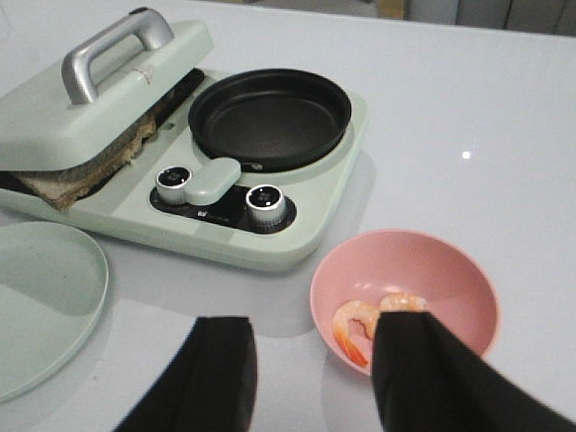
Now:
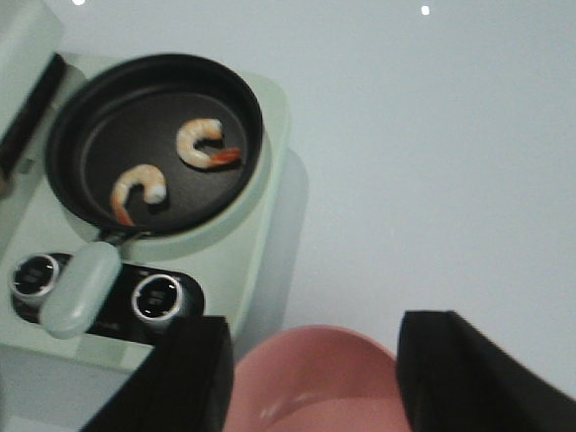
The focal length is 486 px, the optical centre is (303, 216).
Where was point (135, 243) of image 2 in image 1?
[246, 174]
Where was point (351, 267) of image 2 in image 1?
[409, 230]
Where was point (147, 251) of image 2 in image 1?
[255, 180]
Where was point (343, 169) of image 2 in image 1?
[406, 169]
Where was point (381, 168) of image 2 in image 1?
[437, 171]
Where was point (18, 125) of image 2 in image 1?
[166, 103]
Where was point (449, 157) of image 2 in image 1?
[495, 169]
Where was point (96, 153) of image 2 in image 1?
[221, 123]
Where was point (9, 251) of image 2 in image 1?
[151, 170]
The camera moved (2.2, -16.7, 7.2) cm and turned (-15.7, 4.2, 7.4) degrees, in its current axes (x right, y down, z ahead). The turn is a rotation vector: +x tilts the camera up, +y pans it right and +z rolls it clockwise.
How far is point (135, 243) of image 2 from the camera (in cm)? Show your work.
Same point in image 1: (246, 174)
Lens distortion: small
Corrected for the turn = (246, 174) rotated by (15.7, -4.2, -7.4) degrees = (190, 43)
Disparity in y = 43 - 243 = -200 px
Pixels from centre = 43 - 216 = -173 px
Depth = (focal length · move down - pixels from centre · move ahead) / disparity = (486 · (-16.7) - (-173) · 7.2) / (-200) = (-8116.2 - (-1245.6)) / (-200) = -6870.6 / (-200) = 34.4 cm
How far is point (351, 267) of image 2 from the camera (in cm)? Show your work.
Same point in image 1: (409, 230)
Lens distortion: small
Corrected for the turn = (409, 230) rotated by (15.7, -4.2, -7.4) degrees = (367, 83)
Disparity in y = 83 - 267 = -184 px
Pixels from centre = 83 - 216 = -133 px
Depth = (focal length · move down - pixels from centre · move ahead) / disparity = (486 · (-16.7) - (-133) · 7.2) / (-184) = (-8116.2 - (-957.6)) / (-184) = -7158.6 / (-184) = 38.9 cm
